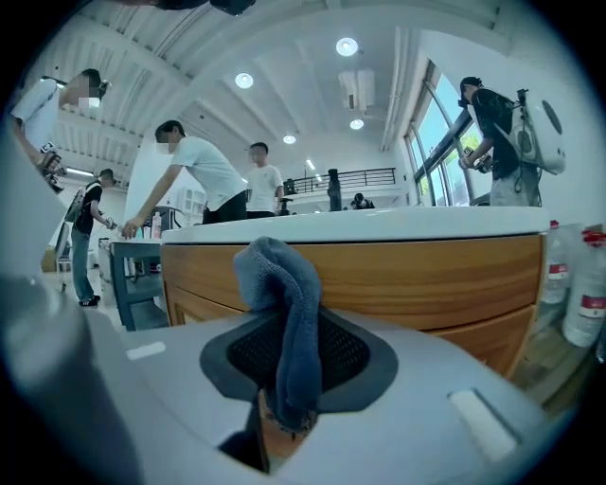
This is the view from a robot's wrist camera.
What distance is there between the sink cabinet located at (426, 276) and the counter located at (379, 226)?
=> 0.06 m
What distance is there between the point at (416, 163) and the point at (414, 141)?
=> 0.80 m
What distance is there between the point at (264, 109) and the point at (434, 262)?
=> 7.35 m
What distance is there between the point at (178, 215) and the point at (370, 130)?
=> 7.57 m
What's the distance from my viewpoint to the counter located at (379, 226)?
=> 0.11 m
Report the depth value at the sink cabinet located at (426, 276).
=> 0.09 m
